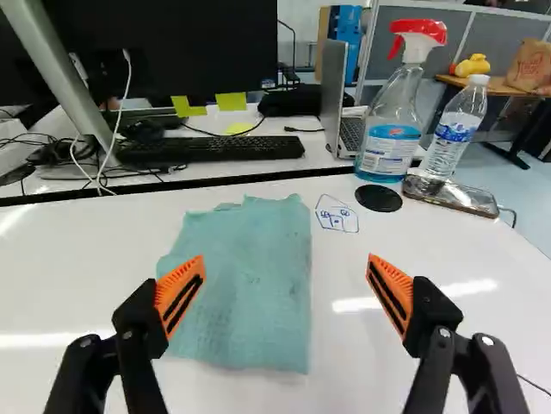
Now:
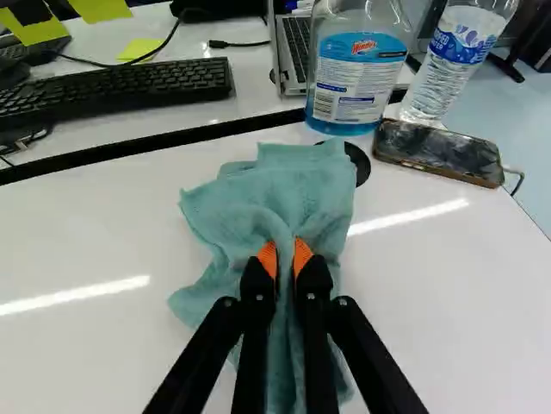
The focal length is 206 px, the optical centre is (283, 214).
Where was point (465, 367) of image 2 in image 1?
[485, 317]
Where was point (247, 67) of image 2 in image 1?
[310, 142]
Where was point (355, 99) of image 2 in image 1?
[389, 159]
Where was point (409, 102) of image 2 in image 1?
[424, 165]
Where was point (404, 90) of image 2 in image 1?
[420, 160]
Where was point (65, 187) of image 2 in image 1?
[201, 195]
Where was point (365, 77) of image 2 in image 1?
[396, 147]
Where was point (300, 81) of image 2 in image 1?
[349, 150]
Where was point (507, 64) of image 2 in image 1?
[511, 154]
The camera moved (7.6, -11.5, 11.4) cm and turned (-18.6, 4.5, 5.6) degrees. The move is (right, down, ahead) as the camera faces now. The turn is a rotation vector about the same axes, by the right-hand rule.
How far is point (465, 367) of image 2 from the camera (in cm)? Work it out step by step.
Match in image 1: (485, 317)
Lens distortion: too large to triangulate
Estimated depth: about 16.8 cm
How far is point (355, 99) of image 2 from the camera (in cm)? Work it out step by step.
Match in image 1: (389, 159)
Lens distortion: small
With the camera's turn undone = (389, 159) rotated by (18.6, -4.5, -5.6) degrees = (375, 70)
Parallax in y = 70 - 99 = -29 px
Pixels from centre = 70 - 214 = -144 px
Depth = (focal length * move down - pixels from centre * move ahead) / parallax = (206 * (-11.5) - (-144) * 11.4) / (-29) = (-2369 - (-1641.6)) / (-29) = -727.4 / (-29) = 25.1 cm
